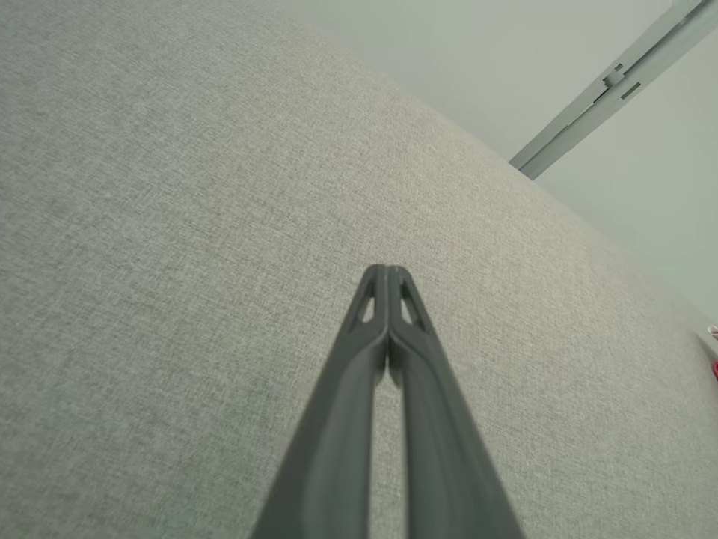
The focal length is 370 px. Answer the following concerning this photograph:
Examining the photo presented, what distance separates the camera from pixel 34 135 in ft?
0.499

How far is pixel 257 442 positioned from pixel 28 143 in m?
0.154

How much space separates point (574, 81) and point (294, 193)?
2.003 ft

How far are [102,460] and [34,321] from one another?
52mm

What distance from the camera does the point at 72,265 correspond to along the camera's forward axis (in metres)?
0.136

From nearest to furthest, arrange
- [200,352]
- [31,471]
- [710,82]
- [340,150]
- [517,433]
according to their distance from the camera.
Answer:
[31,471] < [200,352] < [517,433] < [340,150] < [710,82]

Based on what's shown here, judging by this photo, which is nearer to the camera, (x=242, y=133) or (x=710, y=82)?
(x=242, y=133)

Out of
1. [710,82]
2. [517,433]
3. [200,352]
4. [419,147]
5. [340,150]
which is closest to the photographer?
[200,352]

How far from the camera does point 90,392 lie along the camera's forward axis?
122mm

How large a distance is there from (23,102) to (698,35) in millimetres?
791

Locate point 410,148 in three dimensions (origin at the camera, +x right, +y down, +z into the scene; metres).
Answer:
(0.042, -0.098, 0.290)

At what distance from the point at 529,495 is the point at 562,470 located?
0.104 feet

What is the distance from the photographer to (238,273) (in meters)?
0.165

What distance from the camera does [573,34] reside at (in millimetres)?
532

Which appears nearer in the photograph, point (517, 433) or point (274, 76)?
point (517, 433)

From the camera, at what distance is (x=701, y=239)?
0.721 m

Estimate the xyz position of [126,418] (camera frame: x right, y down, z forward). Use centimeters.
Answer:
(-7.7, 5.0, 12.4)

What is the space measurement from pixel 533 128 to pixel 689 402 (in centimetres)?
51.2

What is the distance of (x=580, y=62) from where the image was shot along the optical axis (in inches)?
21.91

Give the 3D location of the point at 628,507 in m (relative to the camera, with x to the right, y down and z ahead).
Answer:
(0.162, 0.143, 0.208)

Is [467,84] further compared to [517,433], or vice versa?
[467,84]

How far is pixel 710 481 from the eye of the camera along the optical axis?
261mm

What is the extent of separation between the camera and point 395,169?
0.856 feet
